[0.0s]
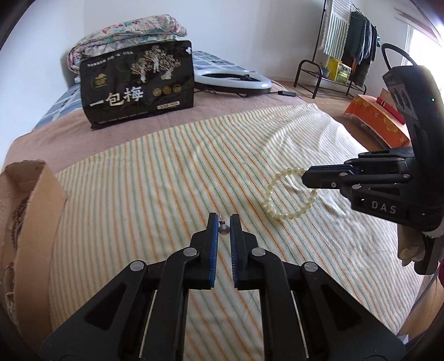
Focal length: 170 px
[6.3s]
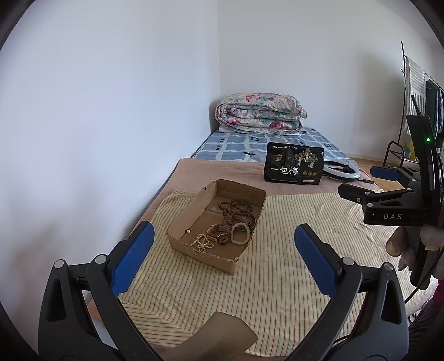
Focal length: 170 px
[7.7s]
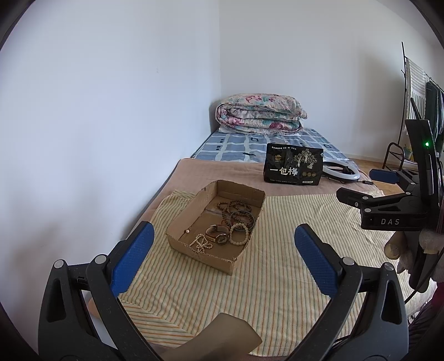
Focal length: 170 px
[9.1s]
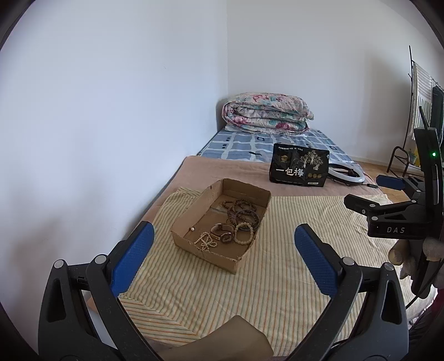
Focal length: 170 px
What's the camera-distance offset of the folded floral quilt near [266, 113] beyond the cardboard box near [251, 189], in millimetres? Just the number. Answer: 750
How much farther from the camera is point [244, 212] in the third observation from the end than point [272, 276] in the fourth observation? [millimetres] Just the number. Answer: 169
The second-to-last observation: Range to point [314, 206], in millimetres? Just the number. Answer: 504
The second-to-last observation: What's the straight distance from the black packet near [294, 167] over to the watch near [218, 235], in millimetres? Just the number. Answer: 406
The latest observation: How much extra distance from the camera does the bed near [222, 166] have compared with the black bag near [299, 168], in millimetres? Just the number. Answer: 154
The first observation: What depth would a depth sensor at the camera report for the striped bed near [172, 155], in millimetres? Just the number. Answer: 232
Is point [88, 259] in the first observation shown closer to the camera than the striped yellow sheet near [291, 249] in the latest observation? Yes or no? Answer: yes
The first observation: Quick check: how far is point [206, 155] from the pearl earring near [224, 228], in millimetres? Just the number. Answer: 139
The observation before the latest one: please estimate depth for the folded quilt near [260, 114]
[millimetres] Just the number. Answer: 1274
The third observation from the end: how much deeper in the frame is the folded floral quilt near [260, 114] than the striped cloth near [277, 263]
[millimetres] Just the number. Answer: 945
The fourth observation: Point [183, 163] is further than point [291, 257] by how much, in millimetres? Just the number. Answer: 415
